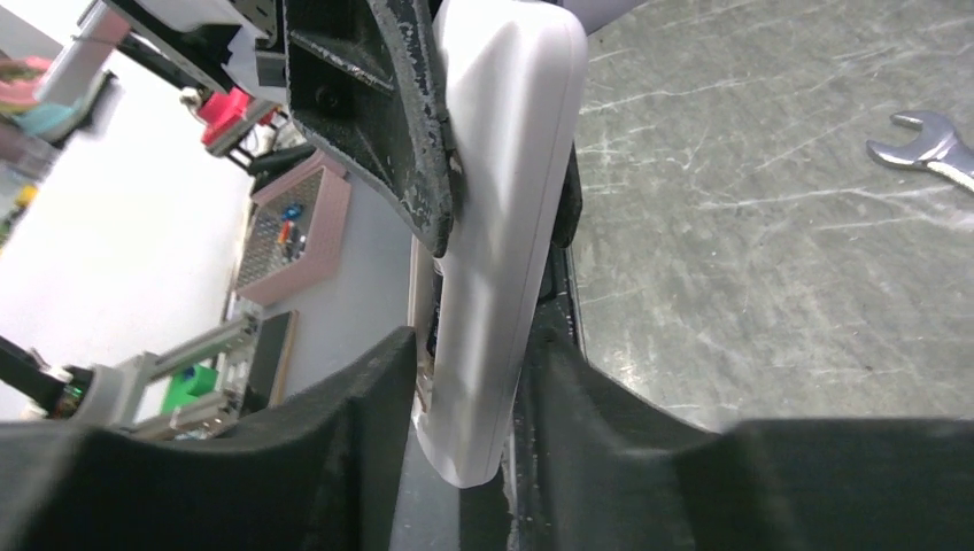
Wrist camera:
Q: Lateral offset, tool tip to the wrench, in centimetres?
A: From here, 29.4 centimeters right.
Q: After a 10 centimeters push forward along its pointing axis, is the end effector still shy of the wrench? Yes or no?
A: Yes
